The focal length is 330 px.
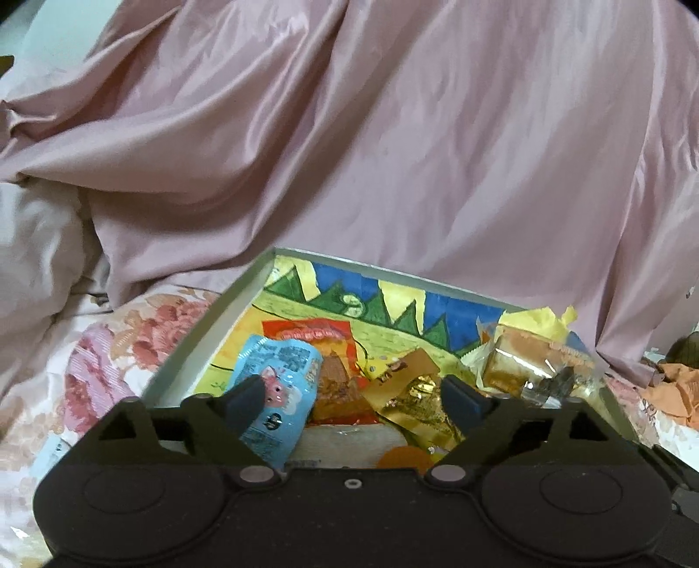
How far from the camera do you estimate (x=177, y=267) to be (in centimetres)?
32.5

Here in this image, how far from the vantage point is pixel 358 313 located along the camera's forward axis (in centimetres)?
32.6

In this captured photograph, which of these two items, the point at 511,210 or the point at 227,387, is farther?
the point at 511,210

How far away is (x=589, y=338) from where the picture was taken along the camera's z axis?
0.484m

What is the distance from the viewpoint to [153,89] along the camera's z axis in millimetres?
286

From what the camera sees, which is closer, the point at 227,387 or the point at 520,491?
the point at 520,491

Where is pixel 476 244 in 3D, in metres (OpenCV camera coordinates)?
(0.170, -0.079, 0.422)

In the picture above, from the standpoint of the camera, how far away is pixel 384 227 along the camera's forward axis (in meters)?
0.441

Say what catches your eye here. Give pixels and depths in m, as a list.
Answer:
- cake [524, 363]: 0.220 m
- brown-orange packet [337, 385]: 0.206 m
- blue packet [284, 372]: 0.195 m
- shallow box [210, 332]: 0.225 m
- gold packet [415, 411]: 0.192 m

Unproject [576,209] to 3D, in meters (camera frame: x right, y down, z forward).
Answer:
(0.330, -0.136, 0.386)

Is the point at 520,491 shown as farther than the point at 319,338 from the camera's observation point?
No

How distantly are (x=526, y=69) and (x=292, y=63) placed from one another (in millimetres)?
295

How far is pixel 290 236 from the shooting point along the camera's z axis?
17.18 inches

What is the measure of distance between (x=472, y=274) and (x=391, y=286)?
0.166 metres

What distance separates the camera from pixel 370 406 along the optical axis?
0.195 m

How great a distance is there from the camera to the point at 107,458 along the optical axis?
2.01 inches

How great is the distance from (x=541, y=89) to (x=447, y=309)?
317 mm

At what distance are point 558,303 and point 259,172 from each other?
50.6 cm
